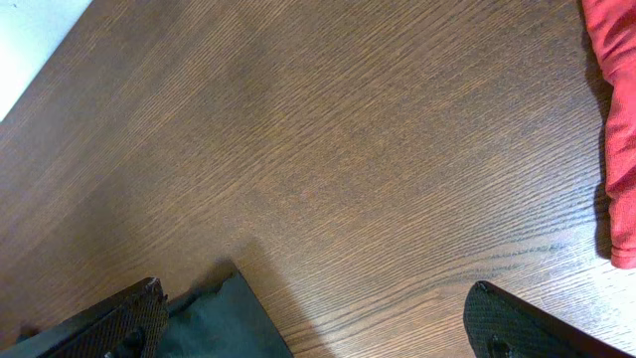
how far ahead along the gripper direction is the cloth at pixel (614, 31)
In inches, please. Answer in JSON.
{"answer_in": 5.8}
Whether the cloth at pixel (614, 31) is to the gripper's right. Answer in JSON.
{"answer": true}
